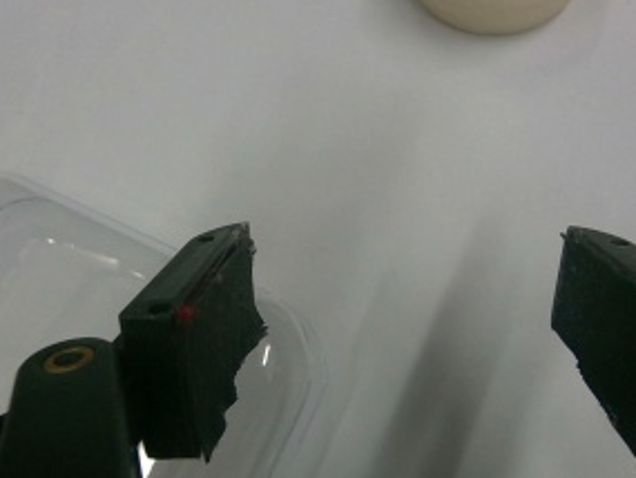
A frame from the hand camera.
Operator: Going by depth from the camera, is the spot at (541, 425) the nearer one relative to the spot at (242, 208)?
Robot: Yes
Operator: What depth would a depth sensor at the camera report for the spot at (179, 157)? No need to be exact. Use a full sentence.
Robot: In camera coordinates, the spot at (179, 157) has a depth of 175 mm.
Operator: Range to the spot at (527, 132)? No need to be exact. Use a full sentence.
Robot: Seen from the camera, the spot at (527, 132) lies at a depth of 155 mm.
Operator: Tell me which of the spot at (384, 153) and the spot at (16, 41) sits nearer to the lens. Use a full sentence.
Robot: Of the spot at (384, 153) and the spot at (16, 41), the camera is closer to the spot at (384, 153).
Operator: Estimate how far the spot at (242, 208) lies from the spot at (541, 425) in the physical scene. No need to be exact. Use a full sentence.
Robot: Taking depth into account, the spot at (541, 425) and the spot at (242, 208) are 112 mm apart.
